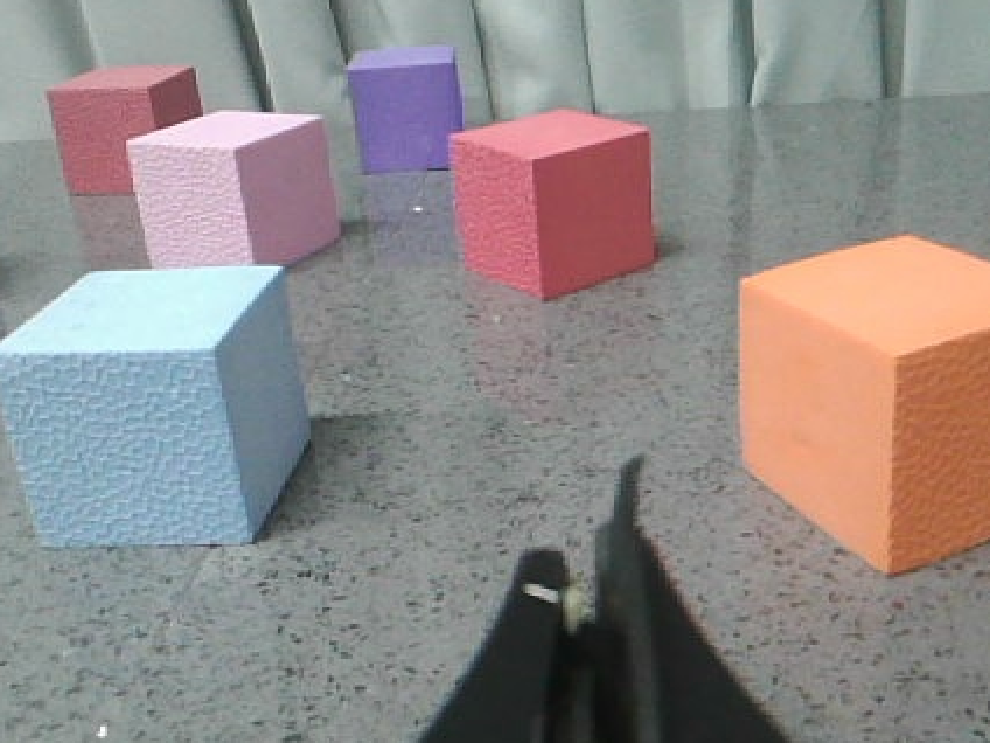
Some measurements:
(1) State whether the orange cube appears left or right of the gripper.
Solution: Should be right.
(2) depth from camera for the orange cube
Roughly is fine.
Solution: I'd estimate 261mm.
